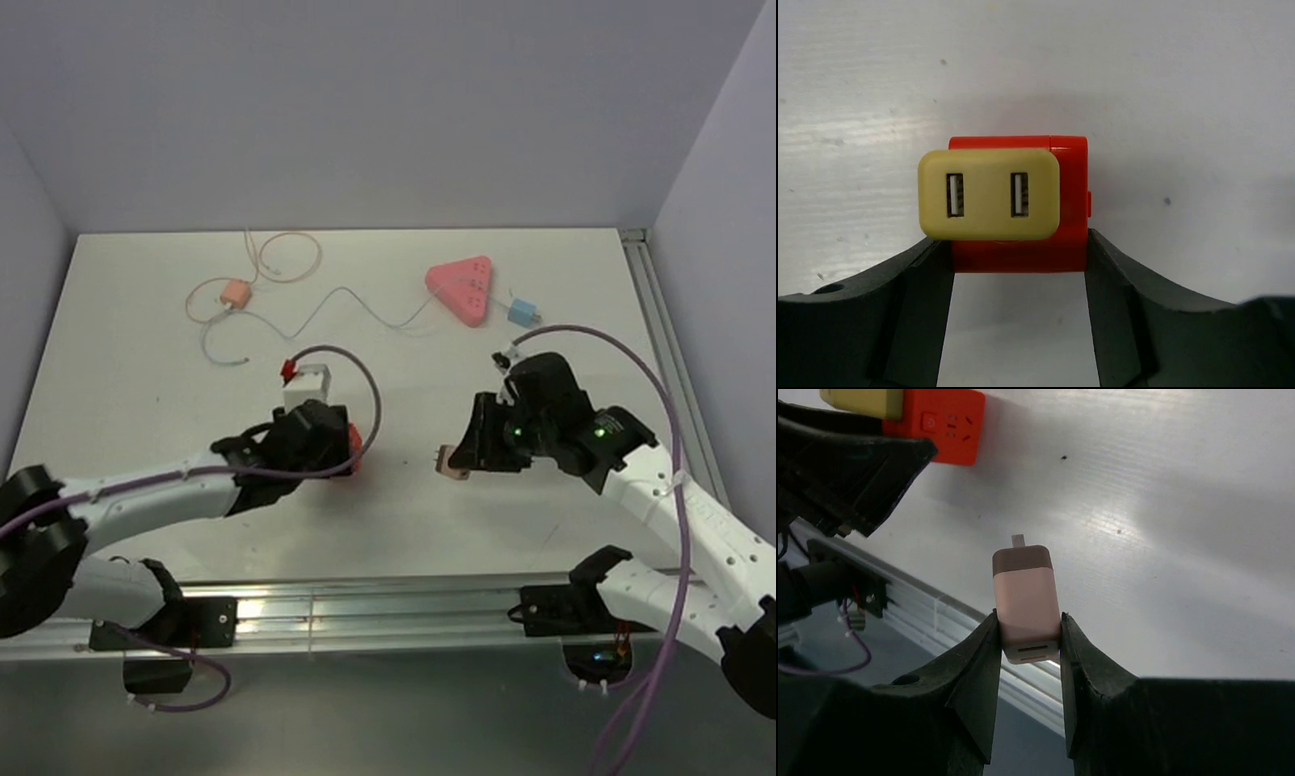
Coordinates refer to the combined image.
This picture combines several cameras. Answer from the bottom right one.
Input: What is the depth value of the pale pink block at (x=1026, y=600) in centimetres?
Output: 13.1
Input: Find the distance between the pale pink block at (x=1026, y=600) and the point at (x=1282, y=623). Report lengths in centimetres.
Output: 18.4
Input: please estimate depth for the white table at (x=1167, y=510)
Report lengths in centimetres.
Output: 22.5
Input: For this image, determine the depth of the orange-red block at (x=952, y=429). Report lengths in centimetres.
Output: 25.0
Input: How far apart are the orange-red block at (x=952, y=429) and the point at (x=1164, y=614) in real space, point to point in centimetres?
Output: 22.3
Input: Please compare the point at (x=1282, y=623) and the point at (x=848, y=562) and say which is nearer to the camera.
Output: point at (x=1282, y=623)
